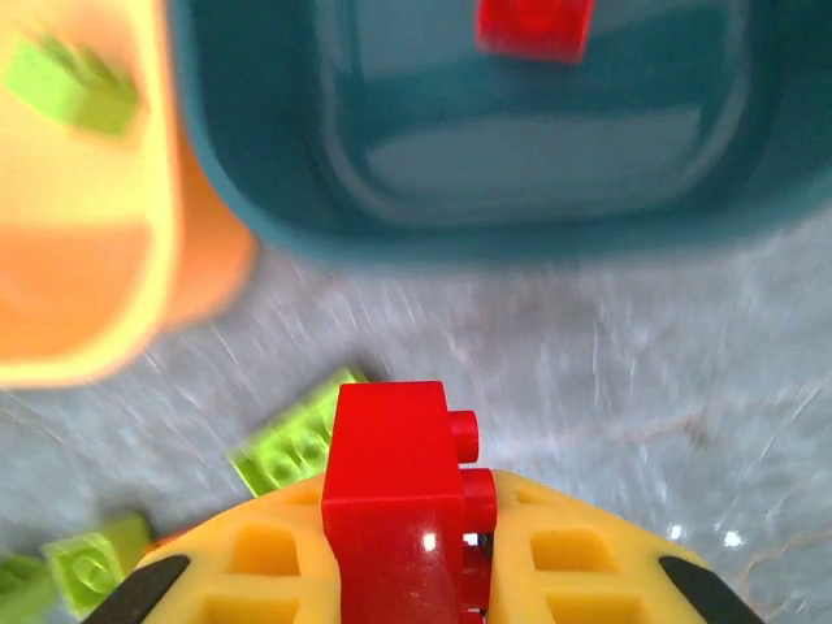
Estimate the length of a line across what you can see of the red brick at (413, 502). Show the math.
Actual size ≈ 2.4 cm
Edges: (321, 502), (495, 502)
Size in pixels = 495 − 321 = 174 px
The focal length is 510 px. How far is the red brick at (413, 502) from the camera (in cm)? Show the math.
Distance from the camera = focal length × actual size ÷ size in pixels = 510 × 2.4 ÷ 174 = 7.0 cm
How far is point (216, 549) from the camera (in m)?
0.064
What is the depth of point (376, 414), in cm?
8.3
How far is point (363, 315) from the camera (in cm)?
19.3
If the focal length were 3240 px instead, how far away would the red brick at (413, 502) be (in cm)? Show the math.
Distance from the camera = focal length × actual size ÷ size in pixels = 3240 × 2.4 ÷ 174 = 44.7 cm
